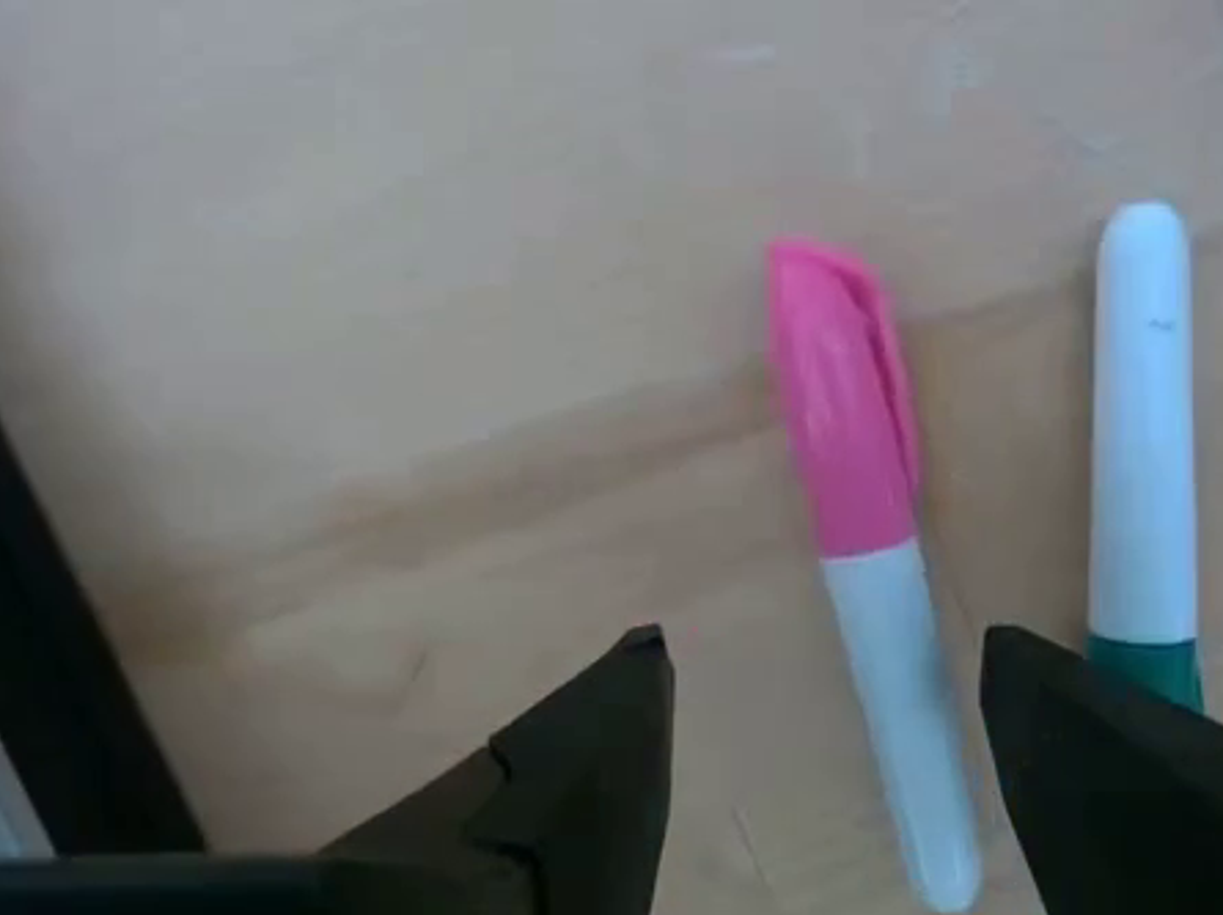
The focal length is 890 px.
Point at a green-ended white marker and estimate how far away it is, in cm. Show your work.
Position in the image: (1144, 438)
Opposite edges: (1092, 460), (1191, 458)
Span in pixels = sqrt((1191 - 1092)^2 + (460 - 458)^2) = 99 px
Actual span: about 1.2 cm
Distance = focal length * actual span / span in pixels = 890 * 1.2 / 99 = 10.8 cm
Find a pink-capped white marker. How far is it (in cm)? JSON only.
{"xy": [867, 619], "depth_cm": 11.7}
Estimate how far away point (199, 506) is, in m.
0.132
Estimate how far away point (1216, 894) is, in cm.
6.2
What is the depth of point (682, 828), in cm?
13.5
